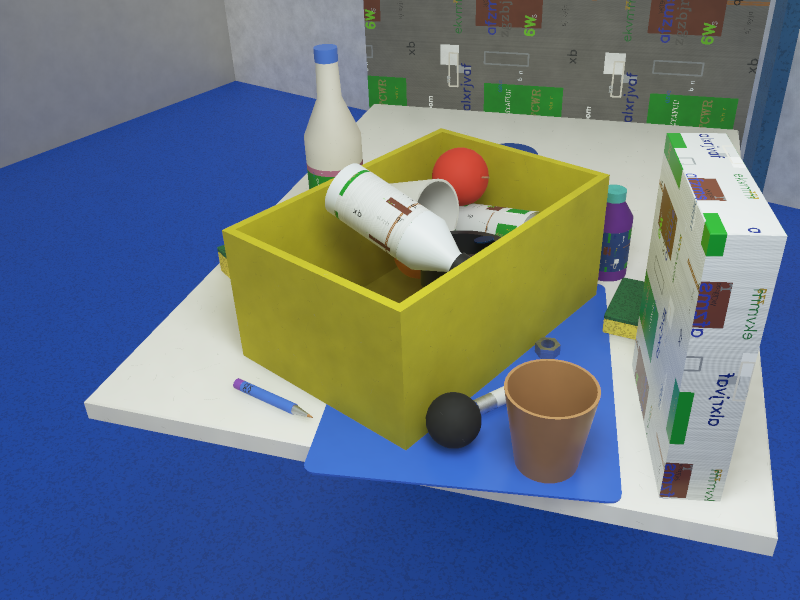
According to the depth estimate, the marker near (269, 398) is 89.6 centimetres from the camera.
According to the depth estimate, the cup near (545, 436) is 74.1 centimetres from the camera.
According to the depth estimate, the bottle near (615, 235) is 105.8 centimetres from the camera.
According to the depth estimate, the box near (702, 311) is 65.2 centimetres from the camera.
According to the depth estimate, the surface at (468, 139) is 108.4 centimetres from the camera.
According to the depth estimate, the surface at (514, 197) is 107.4 centimetres from the camera.
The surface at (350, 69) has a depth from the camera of 417.0 centimetres.
